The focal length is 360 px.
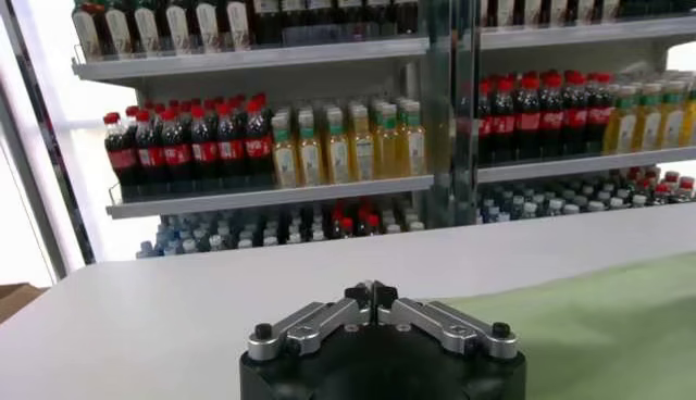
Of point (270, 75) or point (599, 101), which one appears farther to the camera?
point (270, 75)

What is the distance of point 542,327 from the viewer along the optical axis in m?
0.286

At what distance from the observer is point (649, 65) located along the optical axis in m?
1.354

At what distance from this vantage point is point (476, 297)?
33.2 cm

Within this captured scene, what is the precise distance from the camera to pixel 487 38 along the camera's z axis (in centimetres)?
91.8

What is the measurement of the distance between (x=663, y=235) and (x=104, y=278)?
2.162 feet

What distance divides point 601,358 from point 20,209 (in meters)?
2.195

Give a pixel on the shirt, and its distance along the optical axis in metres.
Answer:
[609,327], 0.282 metres

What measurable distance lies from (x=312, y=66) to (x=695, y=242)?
1.100 meters

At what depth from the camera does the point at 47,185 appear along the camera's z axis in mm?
1609

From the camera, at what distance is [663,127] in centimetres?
104.6

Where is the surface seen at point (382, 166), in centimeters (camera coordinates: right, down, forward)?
(9.7, -11.0, 102.1)

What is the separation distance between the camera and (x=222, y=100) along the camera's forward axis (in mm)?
1106

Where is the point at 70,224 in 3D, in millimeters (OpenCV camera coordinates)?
(-1316, 89, 1683)

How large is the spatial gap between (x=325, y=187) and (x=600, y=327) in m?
0.765

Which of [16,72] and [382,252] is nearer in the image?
[382,252]

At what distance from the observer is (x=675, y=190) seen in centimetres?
109.6
